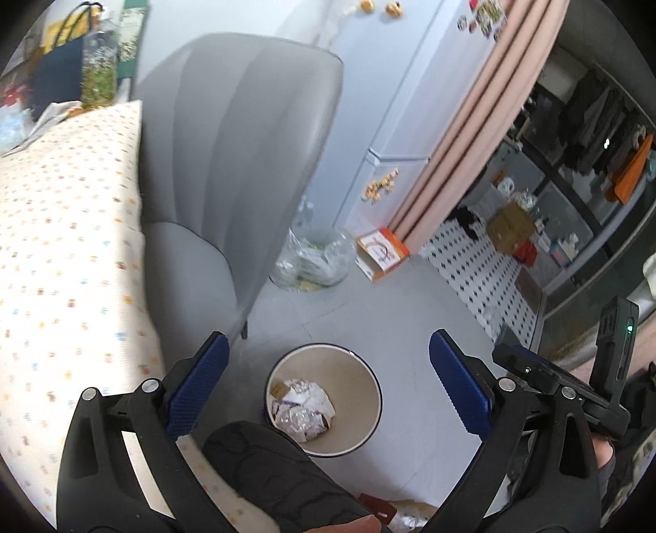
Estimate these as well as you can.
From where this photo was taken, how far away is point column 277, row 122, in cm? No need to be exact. 34
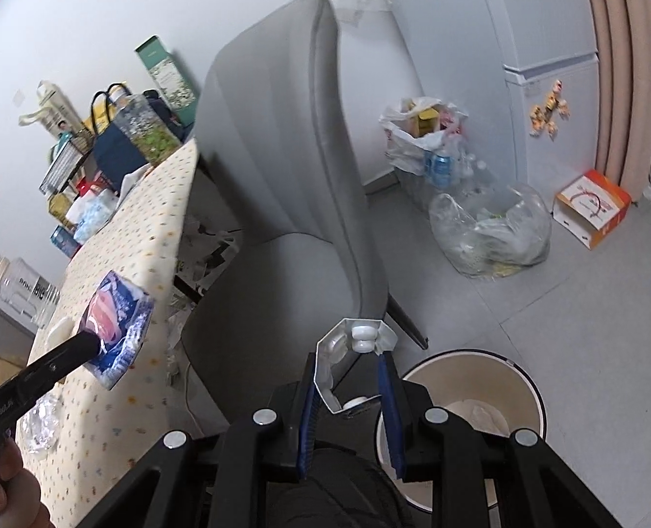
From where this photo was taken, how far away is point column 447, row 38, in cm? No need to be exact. 63
